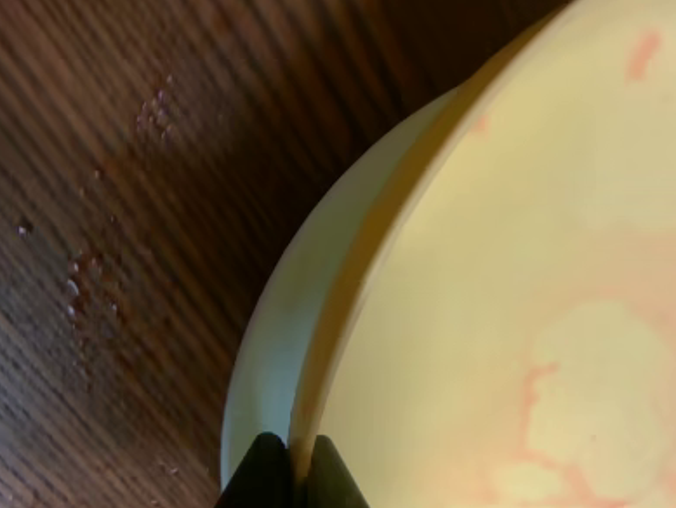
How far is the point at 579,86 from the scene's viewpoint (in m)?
0.106

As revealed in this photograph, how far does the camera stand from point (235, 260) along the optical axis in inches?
5.44

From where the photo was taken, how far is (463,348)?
11.7 centimetres

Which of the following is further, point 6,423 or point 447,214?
point 6,423

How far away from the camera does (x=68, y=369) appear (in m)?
0.130

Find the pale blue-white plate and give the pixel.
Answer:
(332,225)

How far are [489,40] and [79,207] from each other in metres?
0.109

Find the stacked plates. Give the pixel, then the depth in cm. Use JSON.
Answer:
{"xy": [499, 331], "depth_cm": 12.0}

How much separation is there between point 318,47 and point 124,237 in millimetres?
64

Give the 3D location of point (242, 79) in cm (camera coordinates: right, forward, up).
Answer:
(-2.2, 12.9, 4.0)

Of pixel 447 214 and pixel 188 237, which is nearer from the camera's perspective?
pixel 447 214

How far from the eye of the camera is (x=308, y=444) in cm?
8.2

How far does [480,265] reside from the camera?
0.113 m

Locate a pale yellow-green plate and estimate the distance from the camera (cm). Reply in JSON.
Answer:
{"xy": [603, 279], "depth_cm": 12.9}

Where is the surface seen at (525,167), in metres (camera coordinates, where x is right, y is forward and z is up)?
(0.035, 0.109, 0.016)

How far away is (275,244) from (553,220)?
6.4 cm

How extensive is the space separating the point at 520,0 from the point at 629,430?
112 millimetres

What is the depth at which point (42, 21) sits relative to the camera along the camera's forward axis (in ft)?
0.370

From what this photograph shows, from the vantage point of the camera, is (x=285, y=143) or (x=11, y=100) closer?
(x=11, y=100)

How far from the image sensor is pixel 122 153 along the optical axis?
4.88 inches
